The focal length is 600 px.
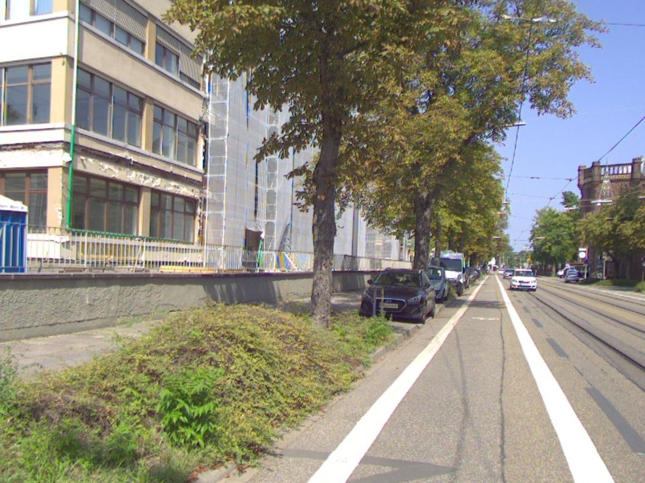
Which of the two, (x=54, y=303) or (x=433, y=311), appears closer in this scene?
(x=54, y=303)

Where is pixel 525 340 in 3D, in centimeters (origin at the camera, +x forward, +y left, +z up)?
(1272, -406, -194)

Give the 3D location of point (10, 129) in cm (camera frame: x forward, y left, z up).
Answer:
(2317, 1253, 437)

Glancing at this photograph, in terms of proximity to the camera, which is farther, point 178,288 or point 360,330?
point 178,288

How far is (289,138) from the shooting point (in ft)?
35.1

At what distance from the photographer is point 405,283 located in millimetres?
17545

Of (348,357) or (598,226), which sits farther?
(598,226)

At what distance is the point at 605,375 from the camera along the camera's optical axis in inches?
339

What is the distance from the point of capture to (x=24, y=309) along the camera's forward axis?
8.74 metres

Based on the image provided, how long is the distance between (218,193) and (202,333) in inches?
1221

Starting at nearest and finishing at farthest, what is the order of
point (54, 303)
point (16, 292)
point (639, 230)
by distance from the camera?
point (16, 292), point (54, 303), point (639, 230)

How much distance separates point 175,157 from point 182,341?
30.4 meters

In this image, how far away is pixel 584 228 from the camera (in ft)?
275

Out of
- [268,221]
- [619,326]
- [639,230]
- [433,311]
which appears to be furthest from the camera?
[639,230]

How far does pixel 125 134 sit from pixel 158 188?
3652 mm

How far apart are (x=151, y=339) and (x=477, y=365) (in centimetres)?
515

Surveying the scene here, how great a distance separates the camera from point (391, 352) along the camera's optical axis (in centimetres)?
1068

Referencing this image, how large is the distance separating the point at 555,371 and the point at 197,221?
89.3 feet

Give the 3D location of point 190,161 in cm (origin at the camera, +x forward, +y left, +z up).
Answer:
(3375, 750, 436)

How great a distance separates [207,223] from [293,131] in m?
25.8

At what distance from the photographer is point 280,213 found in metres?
39.9

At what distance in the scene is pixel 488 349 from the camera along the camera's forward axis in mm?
11195

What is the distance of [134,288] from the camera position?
1170 centimetres
